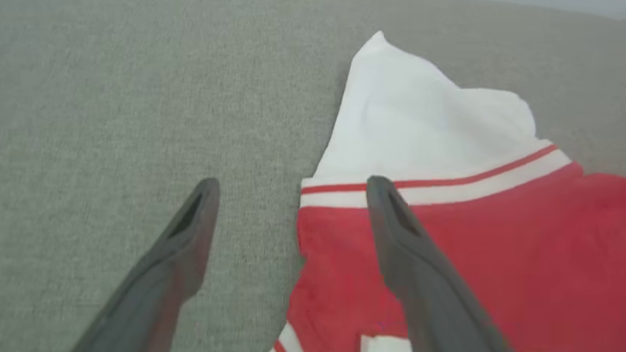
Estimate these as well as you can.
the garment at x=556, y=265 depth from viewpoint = 19 centimetres
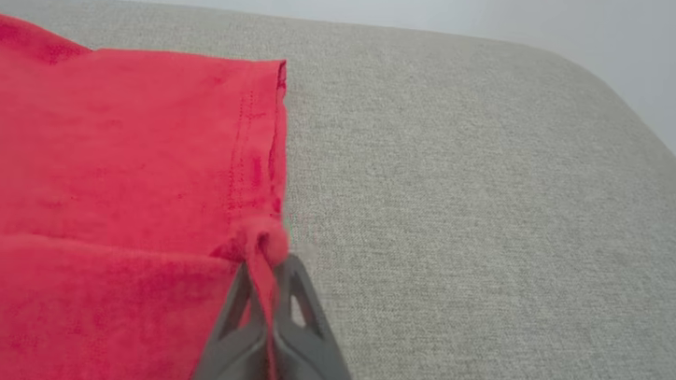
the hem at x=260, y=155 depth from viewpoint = 21 centimetres
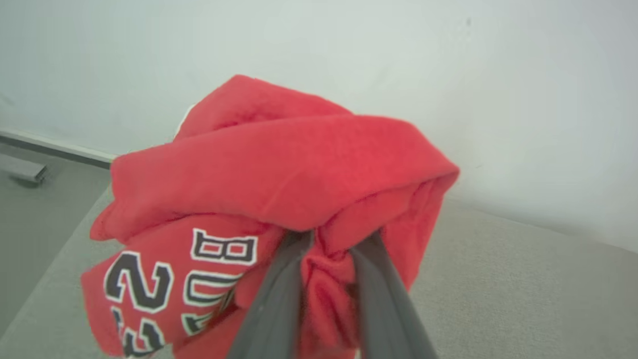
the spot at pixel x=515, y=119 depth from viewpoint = 50 centimetres
